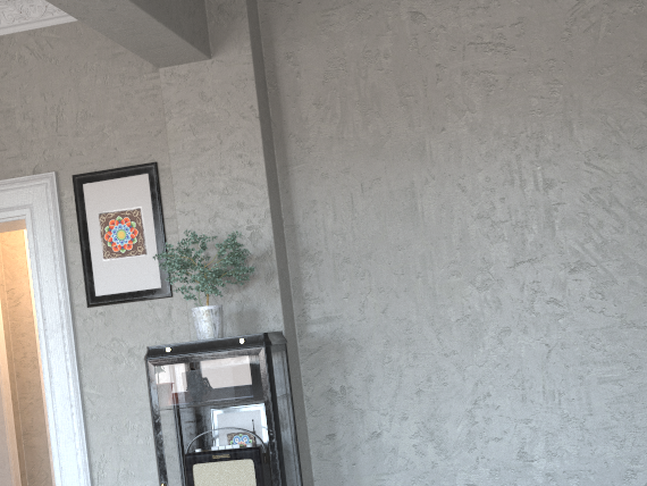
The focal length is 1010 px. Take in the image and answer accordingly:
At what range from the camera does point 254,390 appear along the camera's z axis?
13.9 feet

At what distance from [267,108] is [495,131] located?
110cm

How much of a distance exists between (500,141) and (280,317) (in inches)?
51.3

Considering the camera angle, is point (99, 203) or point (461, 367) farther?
point (99, 203)

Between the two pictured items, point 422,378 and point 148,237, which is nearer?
point 422,378

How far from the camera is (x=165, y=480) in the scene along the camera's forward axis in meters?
4.30

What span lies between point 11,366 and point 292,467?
3452mm

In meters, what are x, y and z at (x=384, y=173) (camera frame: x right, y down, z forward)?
(0.29, -0.33, 4.80)

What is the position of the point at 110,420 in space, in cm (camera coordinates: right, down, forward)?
(-107, 90, 503)

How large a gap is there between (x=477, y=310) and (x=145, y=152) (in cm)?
182

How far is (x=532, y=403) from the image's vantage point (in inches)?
181

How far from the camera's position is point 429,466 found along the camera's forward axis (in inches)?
184

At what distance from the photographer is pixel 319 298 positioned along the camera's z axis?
4.84 metres

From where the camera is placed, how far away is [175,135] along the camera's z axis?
15.8 feet

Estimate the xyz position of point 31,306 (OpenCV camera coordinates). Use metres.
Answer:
(-2.07, 0.45, 7.13)

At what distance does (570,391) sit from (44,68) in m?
3.06

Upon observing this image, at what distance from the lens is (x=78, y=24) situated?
17.0 feet

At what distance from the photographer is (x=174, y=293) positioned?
5.00m

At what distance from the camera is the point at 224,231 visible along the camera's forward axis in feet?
15.6

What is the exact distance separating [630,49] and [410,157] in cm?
110

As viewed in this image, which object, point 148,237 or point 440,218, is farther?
point 148,237
